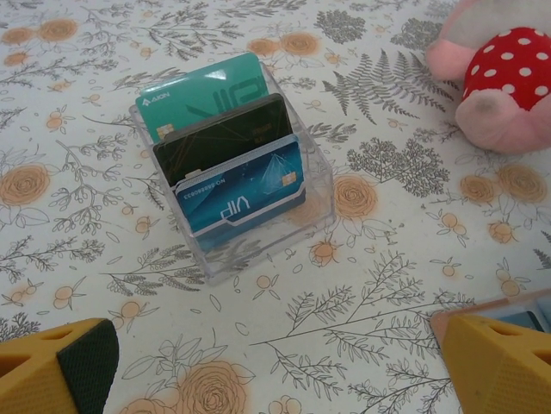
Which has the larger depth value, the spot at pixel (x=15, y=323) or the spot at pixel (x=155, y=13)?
The spot at pixel (x=155, y=13) sits farther back.
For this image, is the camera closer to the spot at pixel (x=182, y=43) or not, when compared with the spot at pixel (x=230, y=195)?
no
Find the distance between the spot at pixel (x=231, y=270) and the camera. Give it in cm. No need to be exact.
Its depth is about 24 cm.
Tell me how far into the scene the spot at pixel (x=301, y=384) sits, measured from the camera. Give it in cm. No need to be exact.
Roughly 20 cm.
